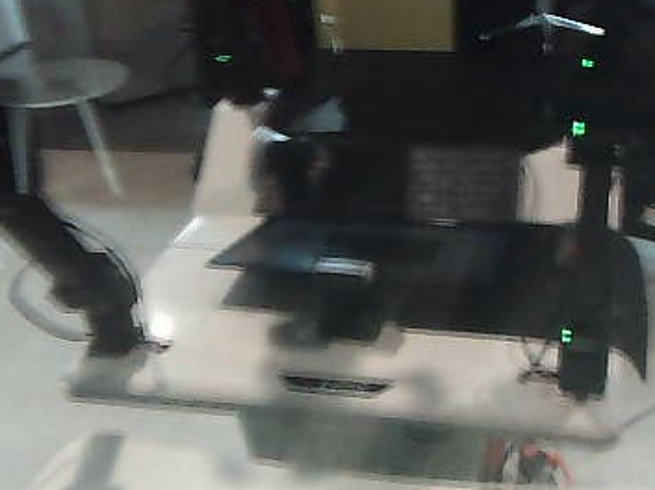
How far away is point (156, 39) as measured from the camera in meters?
4.002

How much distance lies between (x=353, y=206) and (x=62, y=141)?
2.759 meters

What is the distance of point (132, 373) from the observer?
1127 millimetres

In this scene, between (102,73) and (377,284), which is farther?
(102,73)

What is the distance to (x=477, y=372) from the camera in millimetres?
1055

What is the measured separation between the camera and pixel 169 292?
1.287m

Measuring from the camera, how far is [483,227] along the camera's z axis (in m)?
1.306

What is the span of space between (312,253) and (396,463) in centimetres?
40.2

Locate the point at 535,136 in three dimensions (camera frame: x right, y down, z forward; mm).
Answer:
(353, -185, 1407)

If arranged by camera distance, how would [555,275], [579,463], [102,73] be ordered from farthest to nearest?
1. [102,73]
2. [555,275]
3. [579,463]

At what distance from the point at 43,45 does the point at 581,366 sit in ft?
11.824

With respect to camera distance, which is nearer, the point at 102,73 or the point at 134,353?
the point at 134,353

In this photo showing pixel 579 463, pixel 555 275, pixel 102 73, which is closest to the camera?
pixel 579 463

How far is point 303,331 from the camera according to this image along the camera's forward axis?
116.8 centimetres

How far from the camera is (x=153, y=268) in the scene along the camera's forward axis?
1.354 meters

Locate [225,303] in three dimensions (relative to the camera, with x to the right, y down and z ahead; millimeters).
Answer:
(-146, 85, 1247)

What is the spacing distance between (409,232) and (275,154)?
0.315m

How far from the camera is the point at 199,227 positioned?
145.1 cm

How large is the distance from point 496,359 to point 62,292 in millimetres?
553

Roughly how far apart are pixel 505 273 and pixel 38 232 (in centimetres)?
62.3

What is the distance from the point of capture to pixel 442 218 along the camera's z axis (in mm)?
1359

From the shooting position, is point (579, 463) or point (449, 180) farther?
point (449, 180)

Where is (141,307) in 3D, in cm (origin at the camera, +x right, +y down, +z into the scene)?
(-25.1, 8.5, 119.3)
